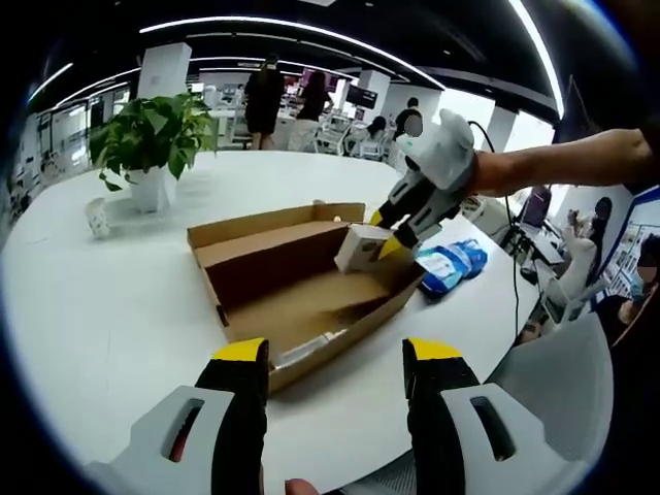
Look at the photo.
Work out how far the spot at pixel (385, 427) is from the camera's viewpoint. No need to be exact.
0.20m
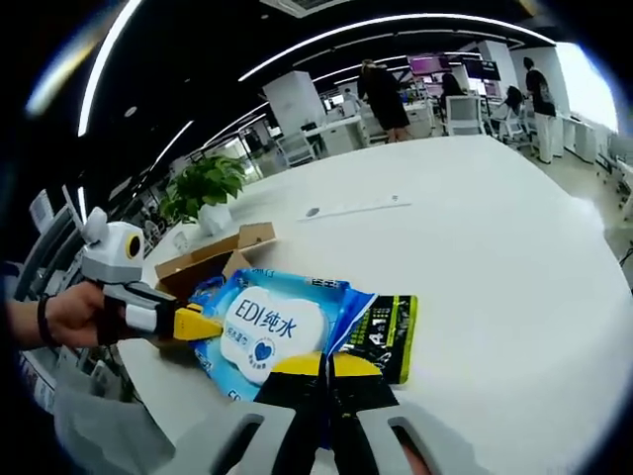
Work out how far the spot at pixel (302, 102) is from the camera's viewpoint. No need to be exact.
4.32m
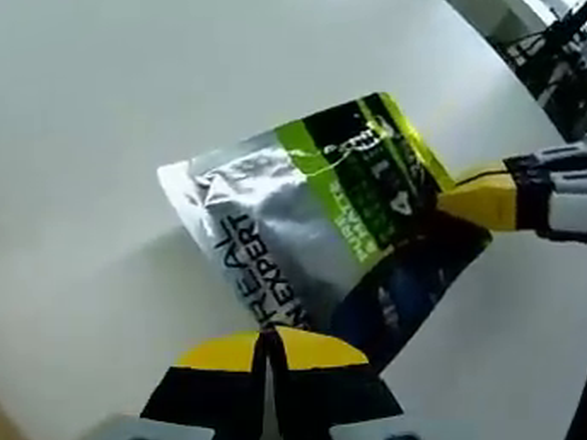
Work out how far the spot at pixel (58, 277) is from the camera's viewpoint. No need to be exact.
0.13m
